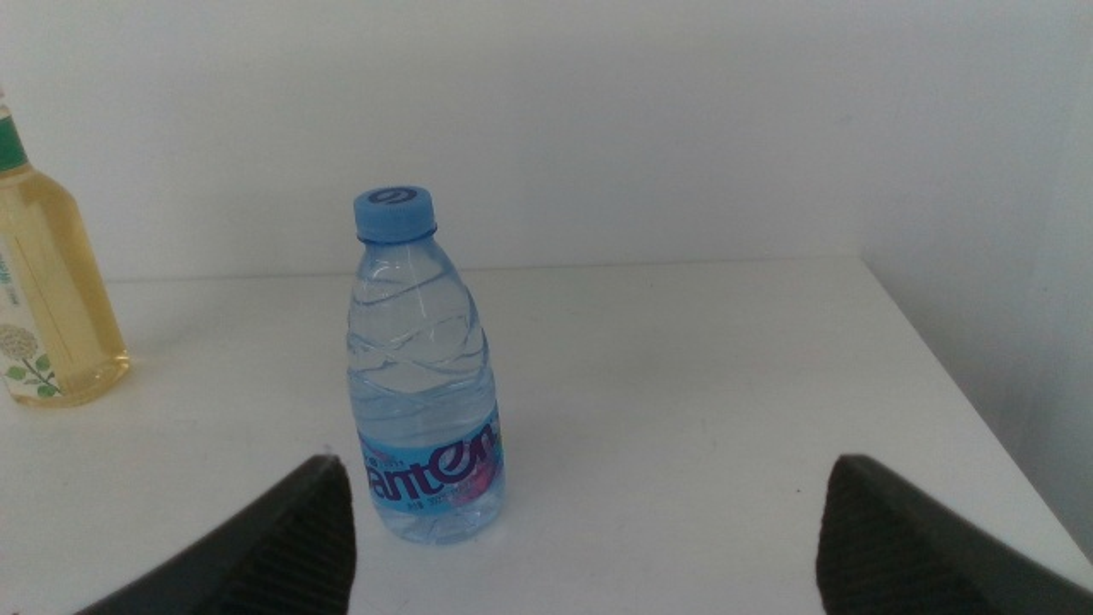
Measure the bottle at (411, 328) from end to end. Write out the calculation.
Actual size: about 16.6 cm
Edge pixels: (388, 189), (447, 543)
Size in pixels = sqrt((447 - 388)^2 + (543 - 189)^2) = 359 px
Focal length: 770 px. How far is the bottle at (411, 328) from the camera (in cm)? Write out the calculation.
Distance = focal length * actual size / size in pixels = 770 * 16.6 / 359 = 35.6 cm
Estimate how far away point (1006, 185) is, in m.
0.602
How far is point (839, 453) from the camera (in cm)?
41.4
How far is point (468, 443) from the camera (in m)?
0.345
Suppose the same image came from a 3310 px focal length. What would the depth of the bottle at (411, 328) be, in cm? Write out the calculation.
Distance = focal length * actual size / size in pixels = 3310 * 16.6 / 359 = 153.1 cm
